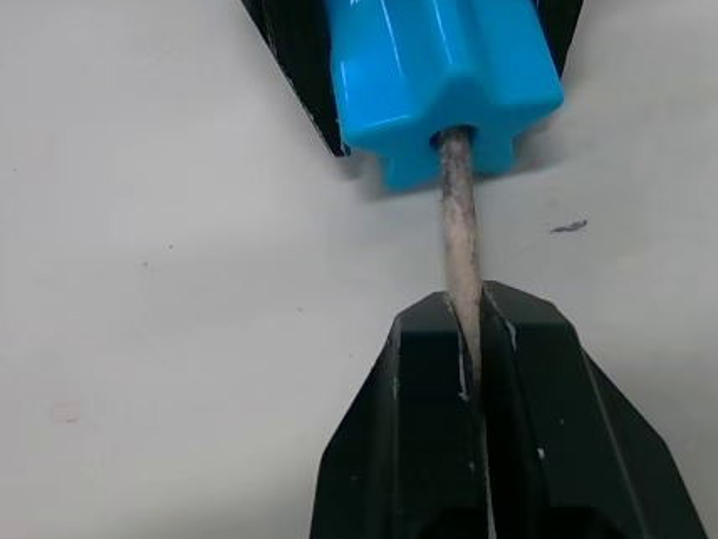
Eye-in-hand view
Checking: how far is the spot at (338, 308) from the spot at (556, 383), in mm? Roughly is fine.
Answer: Taking depth into account, the spot at (338, 308) and the spot at (556, 383) are 45 mm apart.
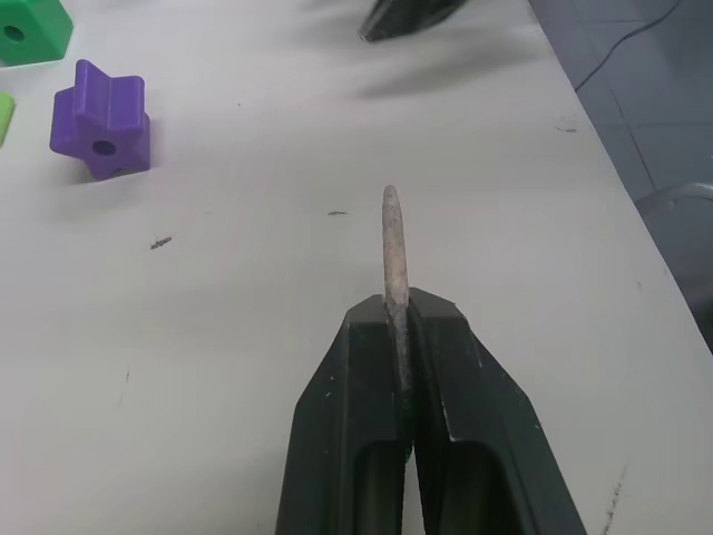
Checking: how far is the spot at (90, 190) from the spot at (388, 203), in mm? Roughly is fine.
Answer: Taking depth into account, the spot at (90, 190) and the spot at (388, 203) are 126 mm apart.
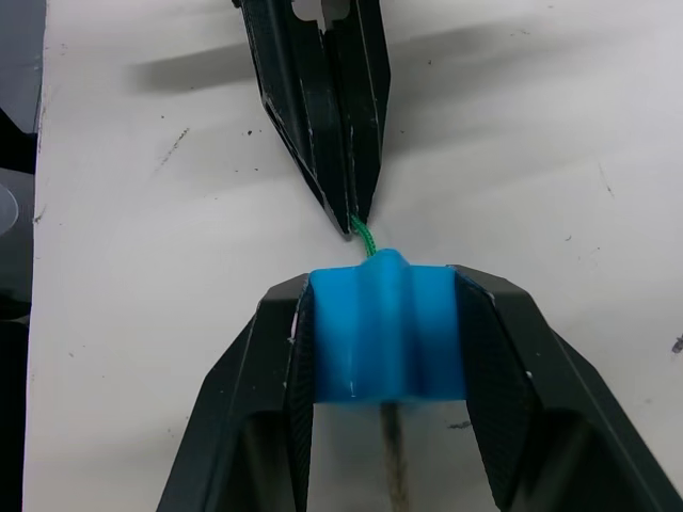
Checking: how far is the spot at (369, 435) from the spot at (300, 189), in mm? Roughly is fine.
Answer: Taking depth into account, the spot at (369, 435) and the spot at (300, 189) are 72 mm apart.
